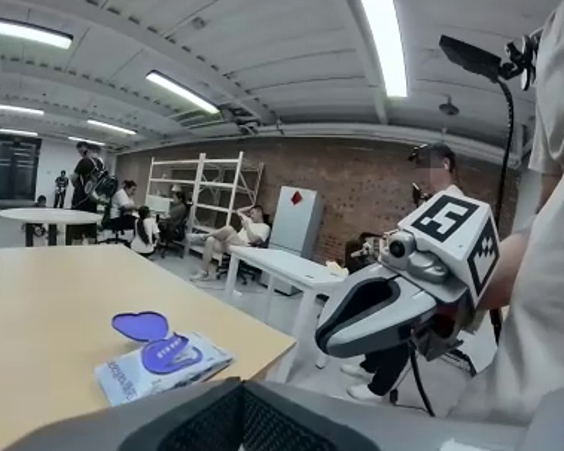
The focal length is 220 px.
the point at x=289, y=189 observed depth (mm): 3333
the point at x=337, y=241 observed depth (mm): 3581
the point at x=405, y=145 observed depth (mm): 3317
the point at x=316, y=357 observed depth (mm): 1777
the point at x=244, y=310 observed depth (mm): 2347
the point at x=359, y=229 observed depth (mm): 3461
